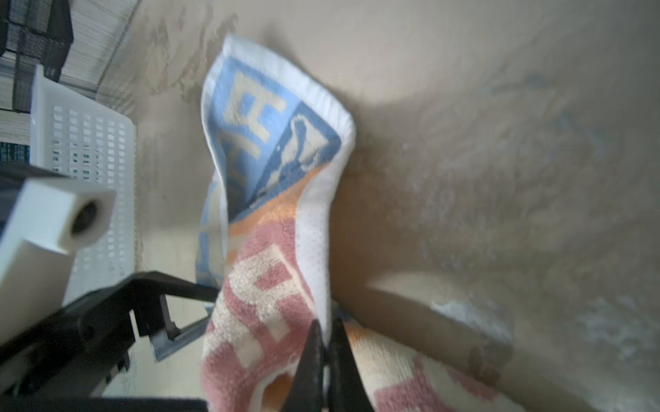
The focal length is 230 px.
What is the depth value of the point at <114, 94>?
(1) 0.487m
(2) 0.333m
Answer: (1) 0.487m
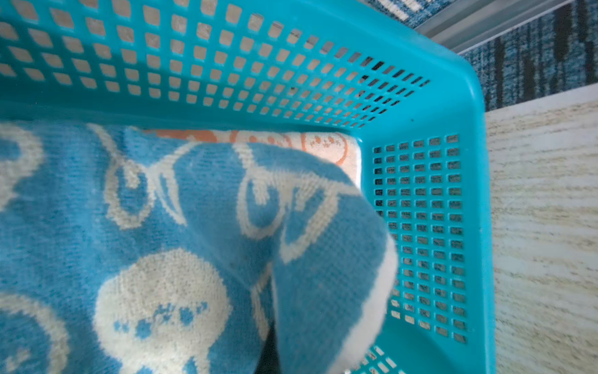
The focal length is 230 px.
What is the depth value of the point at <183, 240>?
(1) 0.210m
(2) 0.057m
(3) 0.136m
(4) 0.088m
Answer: (4) 0.088m
